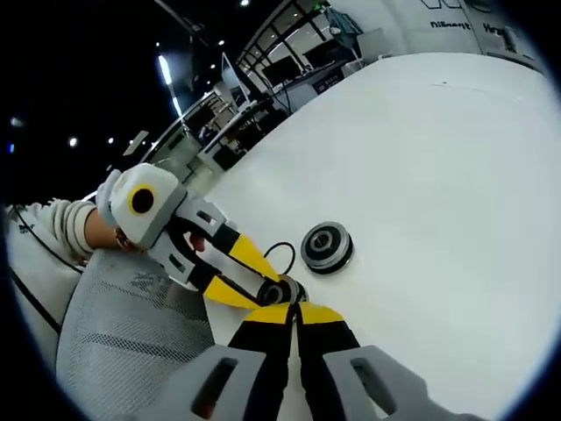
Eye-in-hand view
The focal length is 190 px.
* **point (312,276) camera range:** 152 millimeters
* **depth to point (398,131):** 206 millimeters
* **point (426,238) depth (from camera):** 110 millimeters
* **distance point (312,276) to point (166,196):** 147 millimeters
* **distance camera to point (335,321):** 78 millimeters
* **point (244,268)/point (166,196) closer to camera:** point (166,196)
